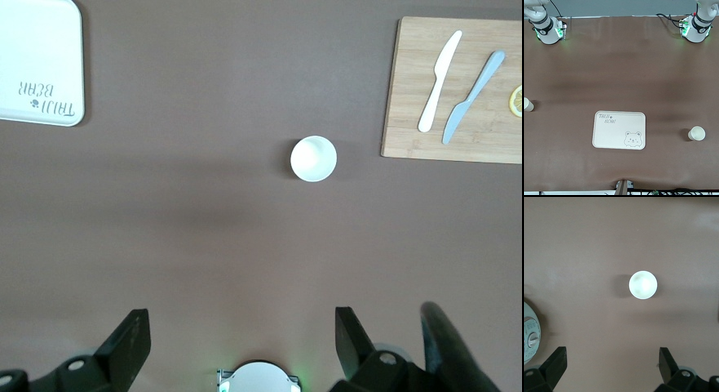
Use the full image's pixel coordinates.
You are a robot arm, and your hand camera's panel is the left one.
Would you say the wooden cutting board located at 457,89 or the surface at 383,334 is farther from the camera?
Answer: the surface at 383,334
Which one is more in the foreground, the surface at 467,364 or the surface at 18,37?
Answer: the surface at 467,364
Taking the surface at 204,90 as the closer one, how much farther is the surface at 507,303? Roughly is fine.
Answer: 93 millimetres
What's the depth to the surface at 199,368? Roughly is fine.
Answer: 729 millimetres
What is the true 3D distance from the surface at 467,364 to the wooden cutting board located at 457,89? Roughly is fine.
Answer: 592 millimetres
